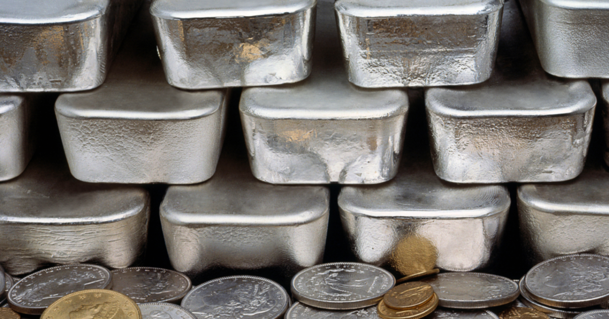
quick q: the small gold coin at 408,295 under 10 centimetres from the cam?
No.
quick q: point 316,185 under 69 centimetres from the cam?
Yes.
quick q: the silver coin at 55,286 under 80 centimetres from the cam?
Yes.
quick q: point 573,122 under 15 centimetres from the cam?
No.
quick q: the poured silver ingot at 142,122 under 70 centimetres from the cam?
Yes.
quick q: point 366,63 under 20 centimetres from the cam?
No.
